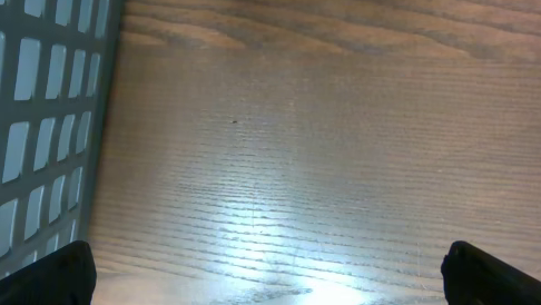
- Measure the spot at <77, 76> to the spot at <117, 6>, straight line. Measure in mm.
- 74 mm or so.
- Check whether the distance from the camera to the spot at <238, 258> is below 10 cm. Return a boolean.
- False
